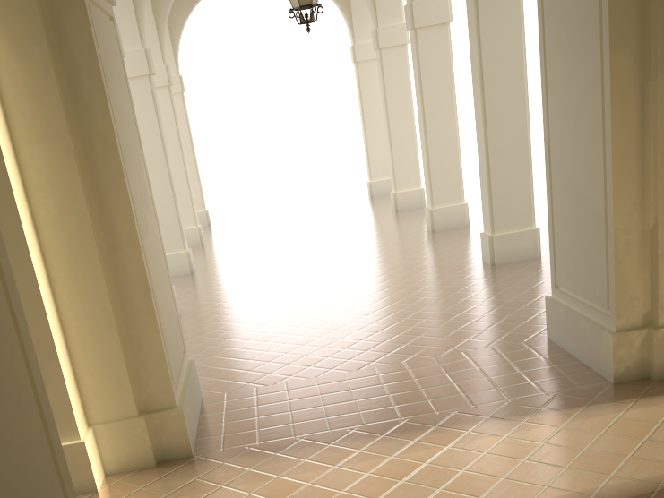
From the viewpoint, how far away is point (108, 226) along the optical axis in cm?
591

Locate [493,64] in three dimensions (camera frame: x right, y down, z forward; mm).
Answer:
(2135, -2405, 11277)

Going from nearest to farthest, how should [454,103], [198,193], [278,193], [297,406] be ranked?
1. [297,406]
2. [454,103]
3. [198,193]
4. [278,193]

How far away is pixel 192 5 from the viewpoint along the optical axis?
21.8 metres

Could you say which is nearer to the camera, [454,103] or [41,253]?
[41,253]

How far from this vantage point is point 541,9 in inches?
289

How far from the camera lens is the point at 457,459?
5.46 meters

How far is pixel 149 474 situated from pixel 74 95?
2.86 metres

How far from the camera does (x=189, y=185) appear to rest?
18.7 m

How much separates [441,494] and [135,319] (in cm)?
269

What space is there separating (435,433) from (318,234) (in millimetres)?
11744

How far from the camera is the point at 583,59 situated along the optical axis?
21.6 ft

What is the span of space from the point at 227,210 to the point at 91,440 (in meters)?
20.6

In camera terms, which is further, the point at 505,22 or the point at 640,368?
the point at 505,22

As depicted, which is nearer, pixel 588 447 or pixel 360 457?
pixel 588 447

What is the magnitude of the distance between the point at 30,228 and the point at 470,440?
356 cm

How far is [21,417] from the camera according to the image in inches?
102

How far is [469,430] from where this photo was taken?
5.94 metres

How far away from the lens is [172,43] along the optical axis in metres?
21.9

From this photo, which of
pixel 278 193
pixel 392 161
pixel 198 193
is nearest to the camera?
pixel 392 161

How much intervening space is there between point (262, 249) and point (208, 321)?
5.88 m

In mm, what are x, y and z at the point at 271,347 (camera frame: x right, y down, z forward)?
(-697, 1129, 9099)

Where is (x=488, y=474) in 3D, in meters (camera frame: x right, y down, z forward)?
(1.06, 1.50, 5.17)
